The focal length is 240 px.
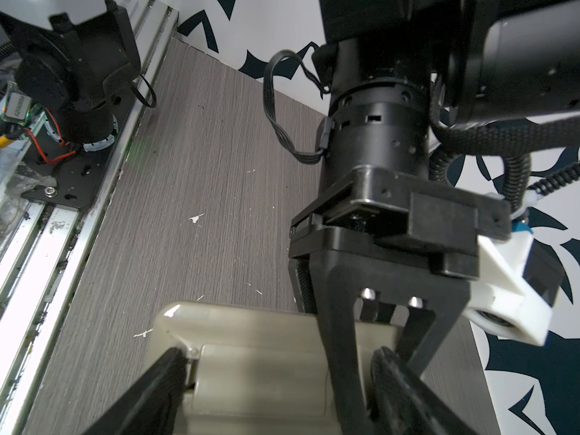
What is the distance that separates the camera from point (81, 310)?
23.5 centimetres

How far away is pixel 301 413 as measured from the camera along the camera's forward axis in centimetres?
10.1

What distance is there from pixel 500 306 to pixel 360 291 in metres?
0.090

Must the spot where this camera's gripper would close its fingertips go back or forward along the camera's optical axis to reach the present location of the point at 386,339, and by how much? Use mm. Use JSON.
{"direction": "forward", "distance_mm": 24}

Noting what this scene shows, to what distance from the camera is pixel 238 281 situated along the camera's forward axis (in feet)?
1.069

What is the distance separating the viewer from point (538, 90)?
0.369 ft

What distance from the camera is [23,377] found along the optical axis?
0.653 feet

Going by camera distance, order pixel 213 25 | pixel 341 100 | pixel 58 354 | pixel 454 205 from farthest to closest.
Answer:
pixel 213 25, pixel 58 354, pixel 341 100, pixel 454 205

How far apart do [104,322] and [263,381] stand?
233 millimetres

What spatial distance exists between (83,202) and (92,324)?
4.88 inches

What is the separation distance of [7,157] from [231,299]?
11.13 inches

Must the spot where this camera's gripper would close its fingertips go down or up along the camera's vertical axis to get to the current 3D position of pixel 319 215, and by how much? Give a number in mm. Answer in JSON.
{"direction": "up", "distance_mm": 52}

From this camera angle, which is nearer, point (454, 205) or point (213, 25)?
point (454, 205)

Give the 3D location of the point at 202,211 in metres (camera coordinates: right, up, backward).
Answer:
(-0.125, 0.008, -0.339)

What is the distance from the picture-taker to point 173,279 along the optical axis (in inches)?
11.33

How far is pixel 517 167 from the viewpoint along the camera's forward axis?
0.407ft

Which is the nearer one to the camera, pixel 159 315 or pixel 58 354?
pixel 159 315

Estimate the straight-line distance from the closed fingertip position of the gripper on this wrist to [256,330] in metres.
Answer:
0.016

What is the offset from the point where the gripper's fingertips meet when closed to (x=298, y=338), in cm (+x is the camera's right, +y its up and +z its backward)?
(0.9, 0.1, -1.4)

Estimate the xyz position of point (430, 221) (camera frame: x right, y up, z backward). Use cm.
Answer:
(4.8, -0.1, -8.6)

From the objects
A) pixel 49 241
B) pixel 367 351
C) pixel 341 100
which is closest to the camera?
pixel 367 351

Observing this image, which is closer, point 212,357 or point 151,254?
point 212,357

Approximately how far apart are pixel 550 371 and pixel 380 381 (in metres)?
0.611

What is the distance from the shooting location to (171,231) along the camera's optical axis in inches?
12.12

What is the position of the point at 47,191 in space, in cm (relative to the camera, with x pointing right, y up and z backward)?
(-25.7, 2.6, -24.6)

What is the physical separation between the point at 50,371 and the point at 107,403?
0.057m

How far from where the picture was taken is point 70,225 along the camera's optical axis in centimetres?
25.6
